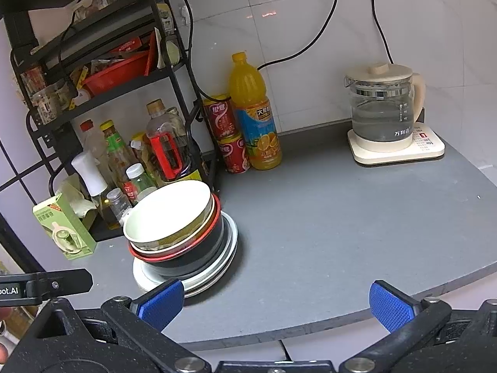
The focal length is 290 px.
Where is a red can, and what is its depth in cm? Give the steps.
Location: (232, 147)
Edges: (229, 137), (241, 173)
Apparent size = √((241 − 229)² + (173 − 137)²) = 38 px
Actual size ≈ 9.5 cm
Depth = focal length × actual size / apparent size = 290 × 9.5 / 38 = 72.5 cm
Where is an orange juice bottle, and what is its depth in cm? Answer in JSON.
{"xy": [247, 87], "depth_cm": 57.6}
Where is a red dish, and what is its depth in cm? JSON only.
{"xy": [122, 72], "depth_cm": 46.0}
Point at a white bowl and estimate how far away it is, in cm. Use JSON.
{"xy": [161, 215], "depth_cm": 47.7}
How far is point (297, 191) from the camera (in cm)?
60.3
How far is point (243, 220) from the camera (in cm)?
57.0
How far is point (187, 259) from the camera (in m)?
0.401
